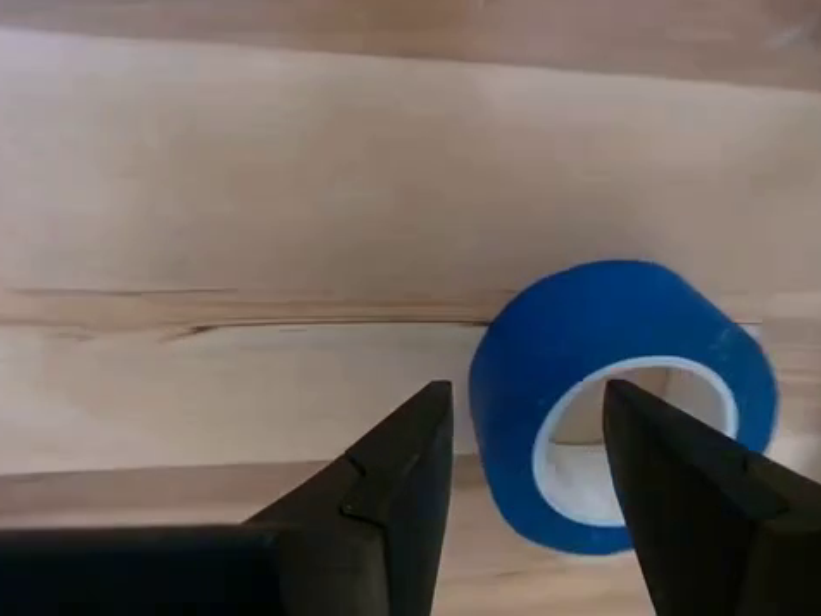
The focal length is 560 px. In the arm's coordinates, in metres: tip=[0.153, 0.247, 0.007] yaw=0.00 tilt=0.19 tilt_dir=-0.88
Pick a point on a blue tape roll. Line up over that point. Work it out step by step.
Blue tape roll: at (613, 316)
Where the gripper would land: (537, 400)
Gap right in the image: about 0.015 m
Gap up in the image: about 0.014 m
Image right, in the arm's axes = (cos(yaw), sin(yaw)) = (cos(0.00), sin(0.00)) = (1.000, 0.000)
Image up, in the arm's axes = (-sin(yaw), cos(yaw)) = (0.000, 1.000)
Move = gap right * image right + gap up * image up = 0.015 * (1.000, 0.000) + 0.014 * (0.000, 1.000) = (0.015, 0.014) m
New position = tip + move = (0.153, 0.247) + (0.015, 0.014) = (0.168, 0.261) m
Length of the move = sqrt(0.015^2 + 0.014^2) = 0.021 m
Lined up to begin with (within 0.02 m)? 0.021 >= 0.02, so no
